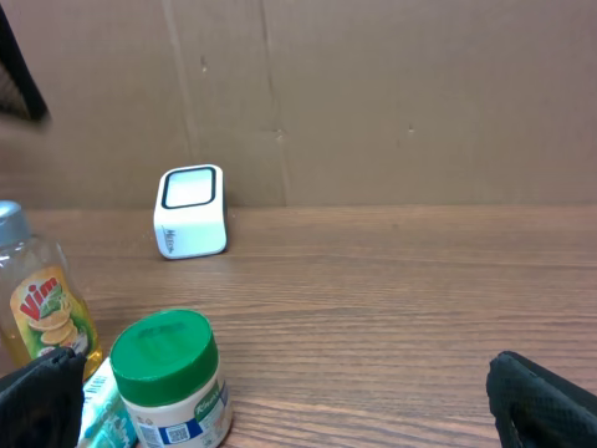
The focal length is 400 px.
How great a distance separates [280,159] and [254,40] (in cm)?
17.4

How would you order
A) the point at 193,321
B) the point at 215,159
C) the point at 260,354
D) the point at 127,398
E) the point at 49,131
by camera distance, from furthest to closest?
the point at 49,131 → the point at 215,159 → the point at 260,354 → the point at 193,321 → the point at 127,398

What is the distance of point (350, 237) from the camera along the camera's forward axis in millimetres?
545

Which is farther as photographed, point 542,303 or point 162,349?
point 542,303

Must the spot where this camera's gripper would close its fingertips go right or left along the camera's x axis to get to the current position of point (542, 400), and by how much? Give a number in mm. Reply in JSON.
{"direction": "right", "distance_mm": 47}

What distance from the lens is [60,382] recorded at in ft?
0.280

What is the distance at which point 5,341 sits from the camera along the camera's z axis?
31.3cm

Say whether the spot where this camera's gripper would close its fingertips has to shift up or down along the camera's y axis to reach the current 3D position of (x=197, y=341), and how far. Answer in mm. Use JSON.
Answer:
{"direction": "down", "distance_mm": 41}

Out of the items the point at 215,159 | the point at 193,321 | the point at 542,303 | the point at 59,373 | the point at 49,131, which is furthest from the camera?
the point at 49,131

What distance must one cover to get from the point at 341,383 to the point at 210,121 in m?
0.448

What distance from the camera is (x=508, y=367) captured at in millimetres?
87

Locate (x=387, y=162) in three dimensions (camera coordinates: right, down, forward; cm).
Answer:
(13.1, -9.1, 59.6)

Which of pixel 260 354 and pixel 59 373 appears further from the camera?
pixel 260 354

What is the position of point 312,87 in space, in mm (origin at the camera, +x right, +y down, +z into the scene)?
(20, -193, 571)

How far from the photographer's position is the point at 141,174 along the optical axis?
69.1 cm

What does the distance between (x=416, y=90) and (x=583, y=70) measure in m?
0.202

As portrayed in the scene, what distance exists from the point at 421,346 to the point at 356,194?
317 millimetres

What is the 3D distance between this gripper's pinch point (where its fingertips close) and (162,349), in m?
0.189

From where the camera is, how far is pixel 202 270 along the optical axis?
0.500m

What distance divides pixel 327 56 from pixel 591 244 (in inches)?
15.83

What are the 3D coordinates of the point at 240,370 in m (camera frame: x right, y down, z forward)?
(-0.050, 0.125, 0.345)

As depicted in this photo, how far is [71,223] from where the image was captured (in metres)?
0.685

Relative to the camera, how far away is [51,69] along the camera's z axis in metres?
0.642

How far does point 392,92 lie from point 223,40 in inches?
9.79

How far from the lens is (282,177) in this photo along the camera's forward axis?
0.639 metres

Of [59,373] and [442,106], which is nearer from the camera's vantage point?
[59,373]

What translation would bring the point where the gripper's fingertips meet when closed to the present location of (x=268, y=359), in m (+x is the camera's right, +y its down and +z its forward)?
(-0.026, 0.084, 0.259)
